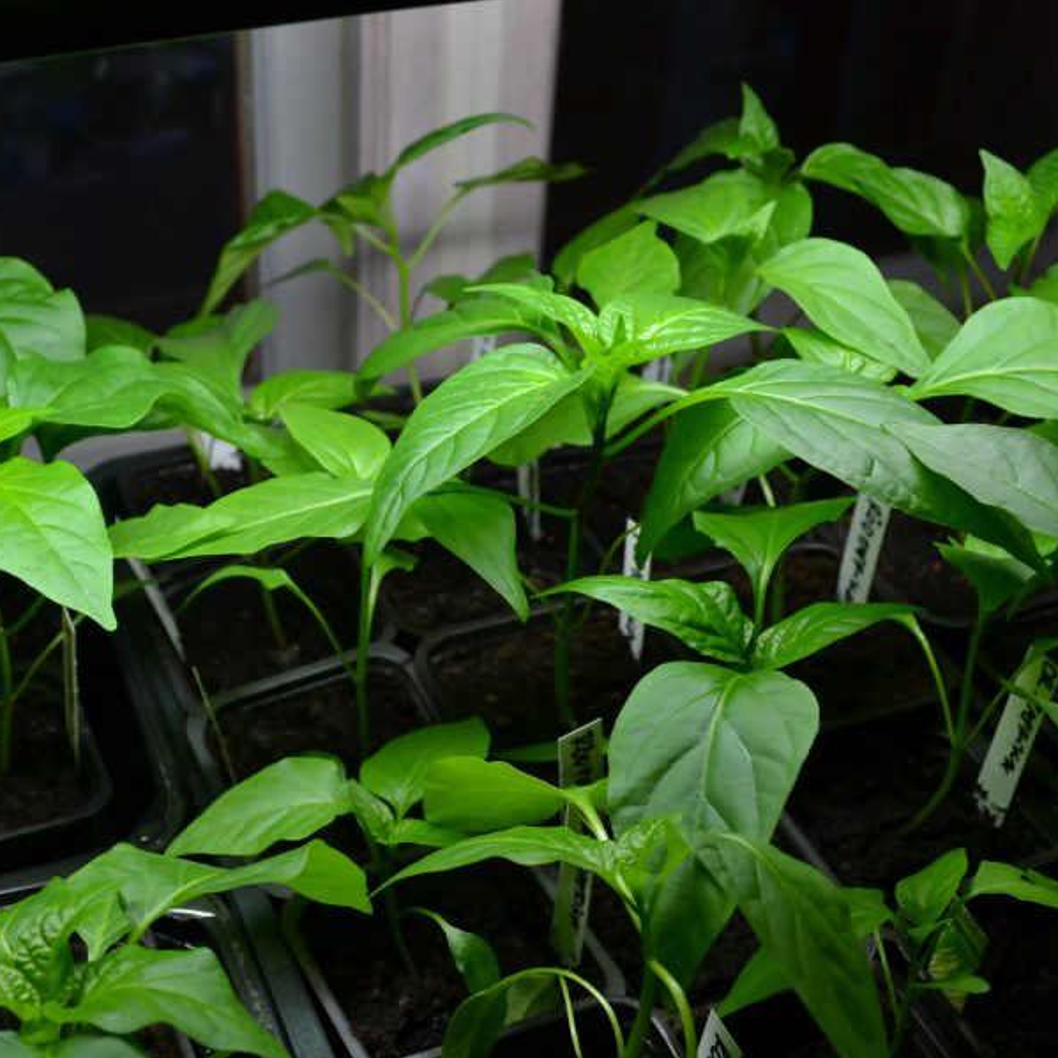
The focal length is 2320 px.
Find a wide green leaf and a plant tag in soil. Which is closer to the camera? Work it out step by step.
Wide green leaf: at (813, 954), depth ≈ 51.7 cm
Plant tag in soil: at (576, 880), depth ≈ 64.2 cm
Compare the depths: 51.7 < 64.2
Answer: wide green leaf
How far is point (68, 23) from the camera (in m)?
0.54
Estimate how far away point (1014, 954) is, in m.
0.68
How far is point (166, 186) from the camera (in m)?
0.88
